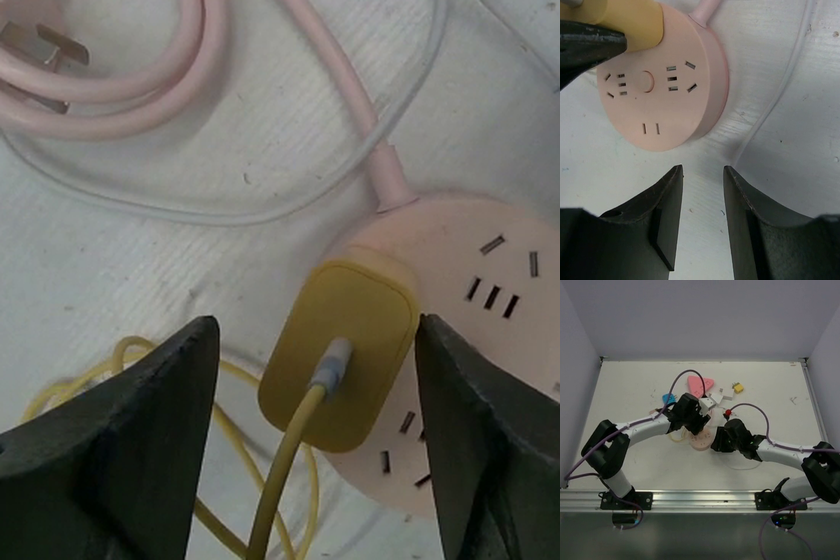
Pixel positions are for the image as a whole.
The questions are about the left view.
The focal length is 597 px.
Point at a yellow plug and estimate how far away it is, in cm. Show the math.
Position in the image: (345, 344)
Endpoints: (287, 321), (398, 373)
Size in pixels = sqrt((398 - 287)**2 + (373 - 321)**2) = 123 px
Physical size ~ 2.8 cm
Depth = focal length * physical size / size in pixels = 597 * 2.8 / 123 = 13.6 cm
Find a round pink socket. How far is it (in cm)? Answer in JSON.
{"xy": [525, 310], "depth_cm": 17.6}
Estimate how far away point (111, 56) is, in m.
0.197
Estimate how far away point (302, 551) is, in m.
0.213
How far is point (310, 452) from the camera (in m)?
0.210
